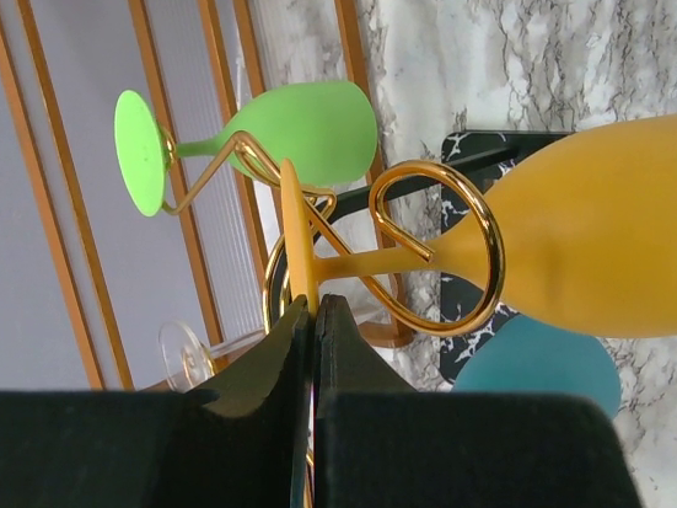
Estimate depth: pixel (648, 143). Give it in cm. Return JSON.
Answer:
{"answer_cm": 15}
Give the depth of pixel (643, 48) relative to the camera. Give it in cm. Return JSON.
Answer:
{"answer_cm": 34}
Find the depth of pixel (36, 161). Give it in cm. Return JSON.
Answer:
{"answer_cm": 43}
How far is pixel (156, 174) from where the picture was taken (cm)? Return JSON.
Answer:
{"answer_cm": 28}
which of pixel (509, 42) and pixel (124, 121) does the camera see from farther away
Return JSON.
Answer:
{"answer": "pixel (509, 42)"}
